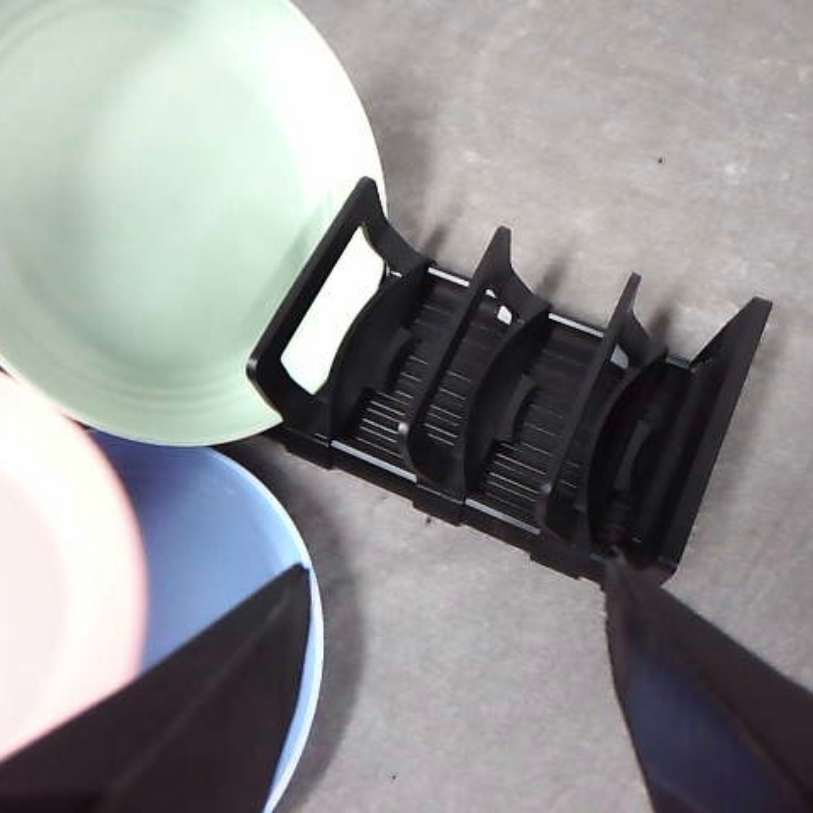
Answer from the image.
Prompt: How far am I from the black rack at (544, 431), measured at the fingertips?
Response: about 9.6 in

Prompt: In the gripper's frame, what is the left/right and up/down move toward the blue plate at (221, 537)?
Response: left: 4.2 in, down: 4.3 in

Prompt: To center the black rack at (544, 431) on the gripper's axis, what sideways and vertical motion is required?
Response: right: 1.7 in, down: 2.8 in

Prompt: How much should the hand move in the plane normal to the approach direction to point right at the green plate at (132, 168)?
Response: left: 5.2 in, up: 1.9 in

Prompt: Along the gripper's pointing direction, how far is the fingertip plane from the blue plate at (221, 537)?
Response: about 7.7 in

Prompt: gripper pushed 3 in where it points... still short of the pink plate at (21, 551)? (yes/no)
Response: yes

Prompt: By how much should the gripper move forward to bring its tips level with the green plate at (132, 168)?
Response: about 8.9 in

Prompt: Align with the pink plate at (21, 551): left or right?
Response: left

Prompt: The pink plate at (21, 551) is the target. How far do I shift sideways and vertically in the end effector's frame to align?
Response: left: 6.6 in, down: 3.5 in

